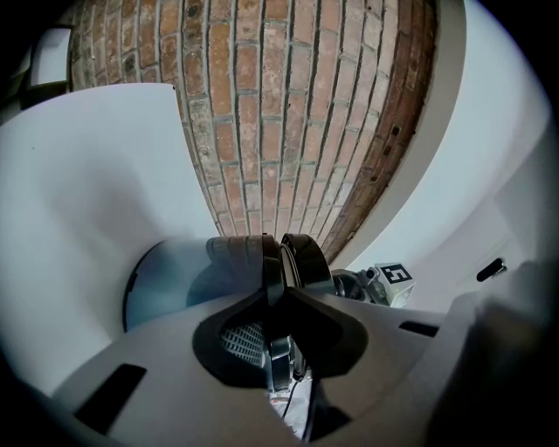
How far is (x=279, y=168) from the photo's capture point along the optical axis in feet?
1.244

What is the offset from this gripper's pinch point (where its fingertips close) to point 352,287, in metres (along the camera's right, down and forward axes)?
(0.149, 0.079, 0.123)

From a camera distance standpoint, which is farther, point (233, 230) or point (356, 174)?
point (233, 230)

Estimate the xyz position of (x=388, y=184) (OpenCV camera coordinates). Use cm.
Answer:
(46.7, -16.0, 44.1)

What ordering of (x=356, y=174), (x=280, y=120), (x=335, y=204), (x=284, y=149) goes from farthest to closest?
(x=335, y=204) > (x=356, y=174) > (x=284, y=149) > (x=280, y=120)

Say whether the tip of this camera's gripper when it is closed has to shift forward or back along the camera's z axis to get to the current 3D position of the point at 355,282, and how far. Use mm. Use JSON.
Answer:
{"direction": "forward", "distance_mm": 123}

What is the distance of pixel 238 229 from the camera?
22.00 inches

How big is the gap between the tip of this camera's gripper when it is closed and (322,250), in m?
0.743

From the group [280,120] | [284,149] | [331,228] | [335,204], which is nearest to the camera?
[280,120]

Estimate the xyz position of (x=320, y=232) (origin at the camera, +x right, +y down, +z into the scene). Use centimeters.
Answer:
(22.8, 4.9, 64.6)

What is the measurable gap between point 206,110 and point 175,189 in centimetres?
20.4

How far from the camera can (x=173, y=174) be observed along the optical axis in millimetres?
238

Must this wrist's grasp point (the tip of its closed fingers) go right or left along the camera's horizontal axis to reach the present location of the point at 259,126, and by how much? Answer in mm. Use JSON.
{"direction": "left", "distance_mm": 48}

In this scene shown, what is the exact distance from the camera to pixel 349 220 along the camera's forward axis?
23.76 inches

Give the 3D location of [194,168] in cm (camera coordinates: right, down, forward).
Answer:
(-24.1, -16.1, 34.1)

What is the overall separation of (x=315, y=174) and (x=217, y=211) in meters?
0.372

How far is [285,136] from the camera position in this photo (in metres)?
0.313

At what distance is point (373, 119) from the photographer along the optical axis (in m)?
0.276

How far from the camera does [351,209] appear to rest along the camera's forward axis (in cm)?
54.4

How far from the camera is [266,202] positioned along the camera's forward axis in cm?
46.8

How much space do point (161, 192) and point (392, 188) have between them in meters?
0.700

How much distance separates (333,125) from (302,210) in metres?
0.317

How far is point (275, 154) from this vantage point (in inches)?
13.72

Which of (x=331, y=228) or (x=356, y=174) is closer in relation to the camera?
(x=356, y=174)

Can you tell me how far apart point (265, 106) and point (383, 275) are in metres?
0.445

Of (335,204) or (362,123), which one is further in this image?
(335,204)

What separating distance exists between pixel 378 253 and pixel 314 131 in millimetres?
680
